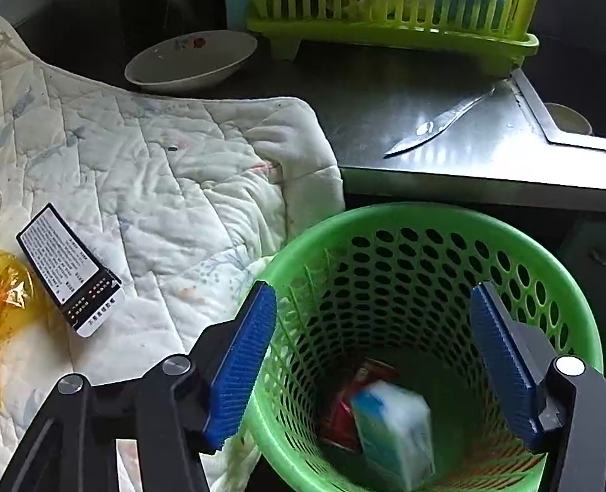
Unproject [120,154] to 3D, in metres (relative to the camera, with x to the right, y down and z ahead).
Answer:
(-0.182, -0.082, 0.344)

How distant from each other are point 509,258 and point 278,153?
0.729 ft

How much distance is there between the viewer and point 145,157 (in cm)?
33.8

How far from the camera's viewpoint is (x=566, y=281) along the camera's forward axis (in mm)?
261

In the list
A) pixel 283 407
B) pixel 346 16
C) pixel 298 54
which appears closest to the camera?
pixel 283 407

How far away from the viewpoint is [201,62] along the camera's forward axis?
0.494 m

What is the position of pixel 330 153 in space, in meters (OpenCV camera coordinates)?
(0.022, -0.078, 0.320)

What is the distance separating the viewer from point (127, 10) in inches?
20.88

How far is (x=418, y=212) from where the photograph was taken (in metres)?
0.331

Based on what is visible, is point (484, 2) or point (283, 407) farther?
point (484, 2)

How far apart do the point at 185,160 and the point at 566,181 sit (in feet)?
1.156

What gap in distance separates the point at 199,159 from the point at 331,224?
12.8 centimetres

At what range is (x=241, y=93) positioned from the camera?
42.5 centimetres

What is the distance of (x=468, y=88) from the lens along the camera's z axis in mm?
416

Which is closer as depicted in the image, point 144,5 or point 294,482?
point 294,482

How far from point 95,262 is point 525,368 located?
0.815 ft

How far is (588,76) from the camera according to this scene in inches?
22.84
